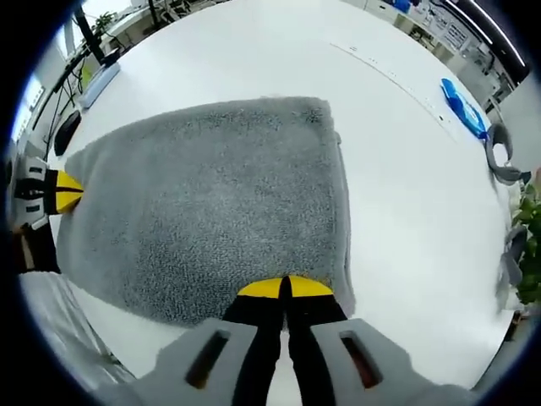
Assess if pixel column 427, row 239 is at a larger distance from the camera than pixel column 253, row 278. Yes
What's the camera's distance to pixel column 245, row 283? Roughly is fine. Around 11 centimeters
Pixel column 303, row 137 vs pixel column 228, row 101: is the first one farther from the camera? No
